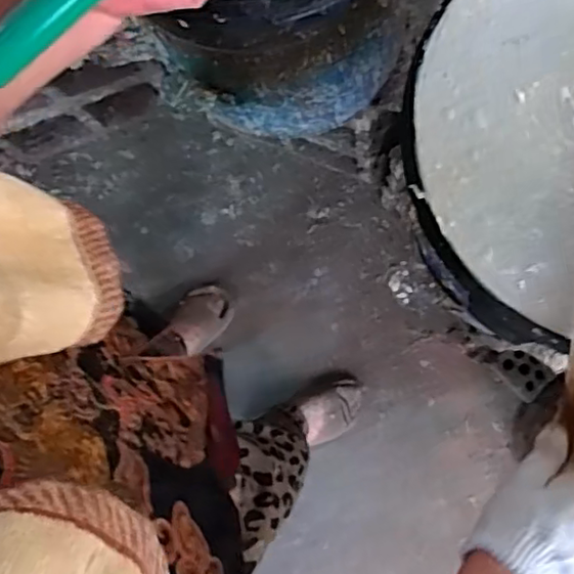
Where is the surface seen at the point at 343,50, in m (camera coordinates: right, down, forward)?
(0.067, -0.274, 0.716)

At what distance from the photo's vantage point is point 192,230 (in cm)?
141.6

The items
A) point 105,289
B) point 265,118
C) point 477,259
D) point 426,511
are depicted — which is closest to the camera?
point 105,289

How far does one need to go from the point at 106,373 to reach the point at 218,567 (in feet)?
0.361

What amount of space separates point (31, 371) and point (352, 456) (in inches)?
43.12

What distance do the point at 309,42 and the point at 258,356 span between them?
2.612ft

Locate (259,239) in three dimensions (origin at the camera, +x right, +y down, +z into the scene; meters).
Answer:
(-0.055, -0.104, 1.392)

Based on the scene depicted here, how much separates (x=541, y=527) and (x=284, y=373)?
938 mm

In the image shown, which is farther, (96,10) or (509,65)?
(509,65)

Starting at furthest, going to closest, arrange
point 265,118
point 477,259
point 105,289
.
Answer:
point 265,118 → point 477,259 → point 105,289

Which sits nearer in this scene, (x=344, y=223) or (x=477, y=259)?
(x=477, y=259)

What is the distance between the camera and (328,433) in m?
1.287

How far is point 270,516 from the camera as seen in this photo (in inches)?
28.11

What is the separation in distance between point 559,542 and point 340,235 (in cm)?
99.6

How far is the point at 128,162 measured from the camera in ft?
4.768

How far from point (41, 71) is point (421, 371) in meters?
1.083

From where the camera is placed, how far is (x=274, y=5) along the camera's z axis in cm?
55.0

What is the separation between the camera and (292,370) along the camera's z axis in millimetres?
1335

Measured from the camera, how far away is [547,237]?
0.487 metres

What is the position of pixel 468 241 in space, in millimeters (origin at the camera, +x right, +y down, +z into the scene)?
(150, -37, 501)

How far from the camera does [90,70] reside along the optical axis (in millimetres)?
1219

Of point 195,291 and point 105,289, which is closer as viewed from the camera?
point 105,289

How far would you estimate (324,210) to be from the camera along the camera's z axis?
1.369 meters
